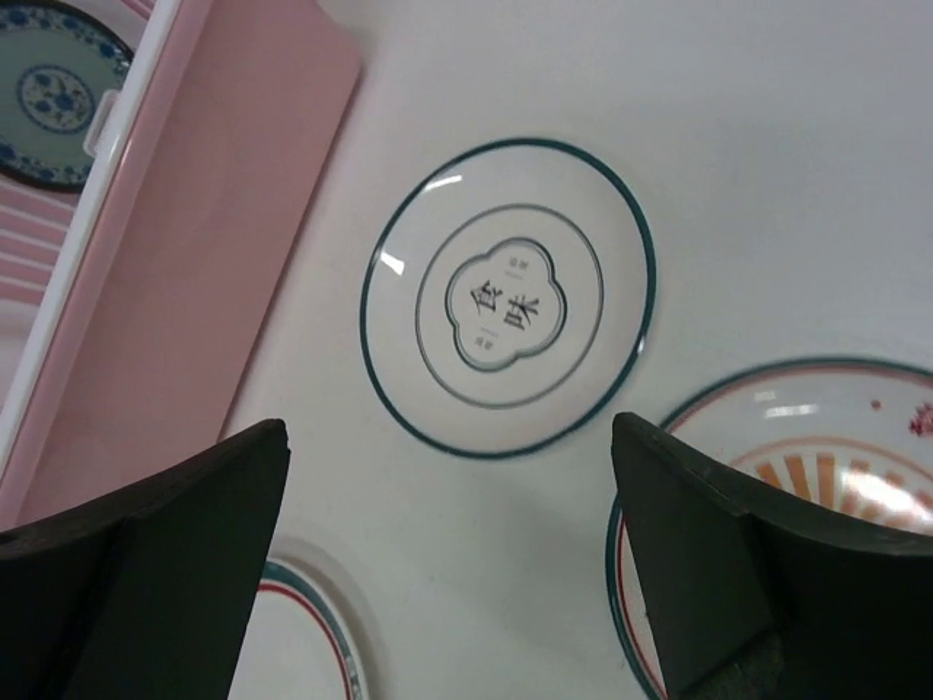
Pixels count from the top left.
Holding the camera still, in which sideways direction must the dish rack located at (219, 131) be moved to be centred in the image?
[A] left
[B] right
B
Relative to the dish rack located at (219, 131), how far left/right, up/down and forward/back is the plate located at (506, 305), using the camera's directions?
[A] left: 6.5 inches, up: 3.9 inches, back: 0.1 inches
[B] right: 6.5 inches, down: 3.9 inches, back: 0.1 inches
[C] right: 6.5 inches, up: 3.9 inches, back: 0.1 inches
[D] left: 6.5 inches, down: 3.9 inches, back: 0.1 inches
B
